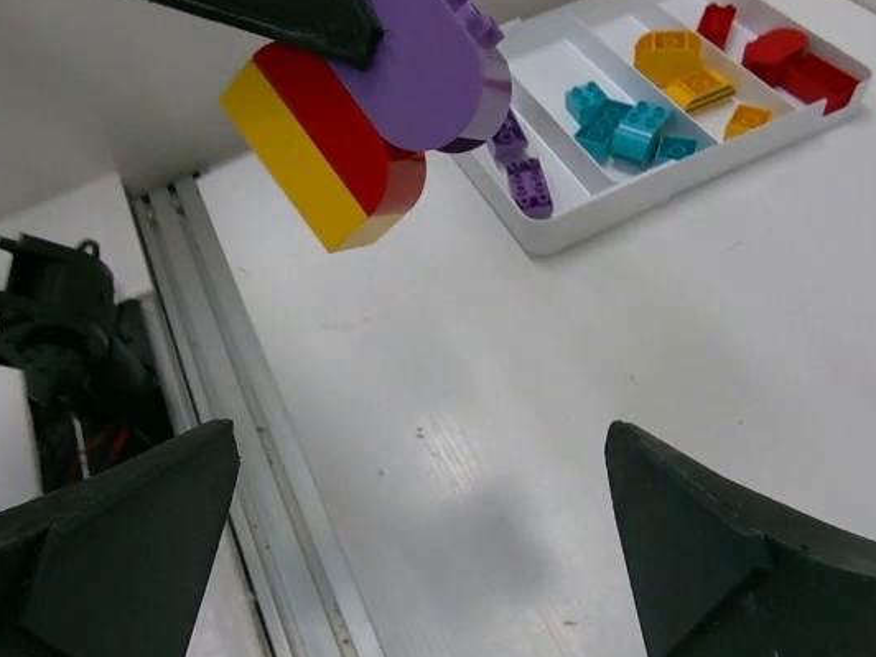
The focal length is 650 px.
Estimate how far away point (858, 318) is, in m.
0.468
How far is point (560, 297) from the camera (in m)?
0.519
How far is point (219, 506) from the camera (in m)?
0.139
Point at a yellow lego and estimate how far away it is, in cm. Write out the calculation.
Pixel: (669, 53)
Edges: (634, 59), (700, 59)
Size in pixels = 700 - 634 = 66 px
Actual size ≈ 6.0 cm
Depth = focal length · actual size / size in pixels = 650 · 6.0 / 66 = 59.1 cm
